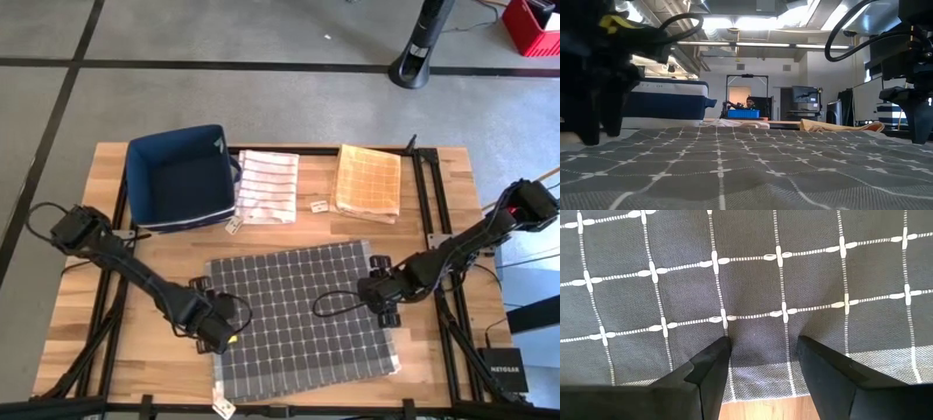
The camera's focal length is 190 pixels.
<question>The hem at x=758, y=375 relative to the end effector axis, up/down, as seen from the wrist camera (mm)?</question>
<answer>down 14 mm</answer>
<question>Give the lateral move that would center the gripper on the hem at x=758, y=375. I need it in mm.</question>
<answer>left 3 mm</answer>
